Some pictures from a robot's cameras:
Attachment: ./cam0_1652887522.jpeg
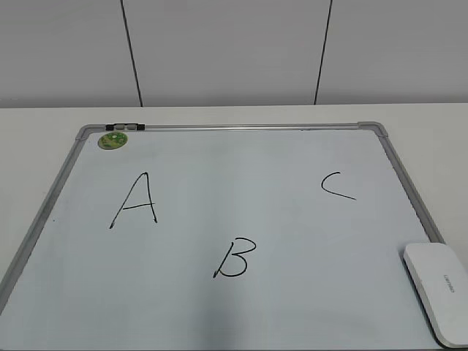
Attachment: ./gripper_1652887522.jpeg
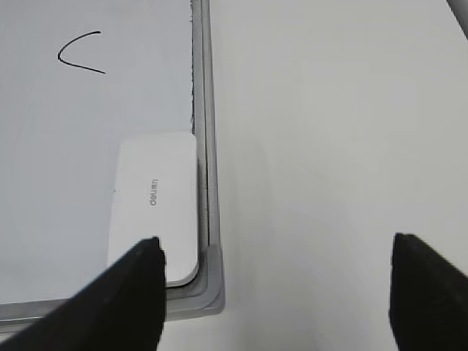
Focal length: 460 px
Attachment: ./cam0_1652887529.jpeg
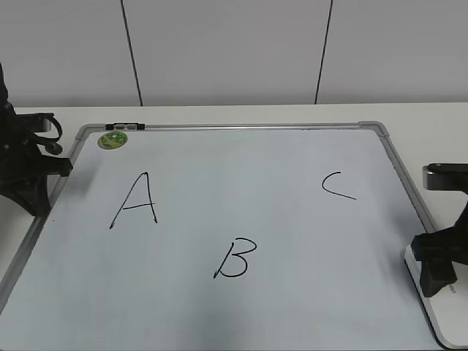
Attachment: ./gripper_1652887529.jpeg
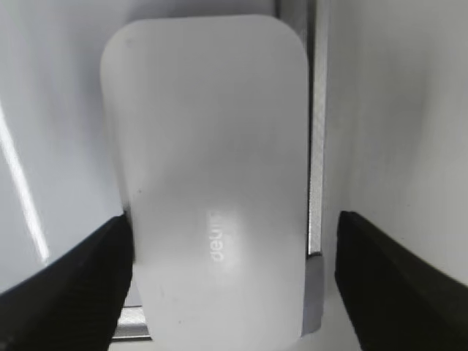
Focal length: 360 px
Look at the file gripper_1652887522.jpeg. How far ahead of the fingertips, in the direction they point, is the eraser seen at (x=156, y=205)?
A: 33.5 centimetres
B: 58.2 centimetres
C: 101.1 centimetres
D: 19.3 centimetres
D: 19.3 centimetres
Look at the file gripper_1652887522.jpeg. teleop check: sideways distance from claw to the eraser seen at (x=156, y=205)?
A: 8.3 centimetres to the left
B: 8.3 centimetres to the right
A: 8.3 centimetres to the left
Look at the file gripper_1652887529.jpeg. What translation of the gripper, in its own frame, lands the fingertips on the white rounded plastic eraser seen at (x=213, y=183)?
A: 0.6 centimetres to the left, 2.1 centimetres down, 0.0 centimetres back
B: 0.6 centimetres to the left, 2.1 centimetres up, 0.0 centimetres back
B: 0.6 centimetres to the left, 2.1 centimetres up, 0.0 centimetres back
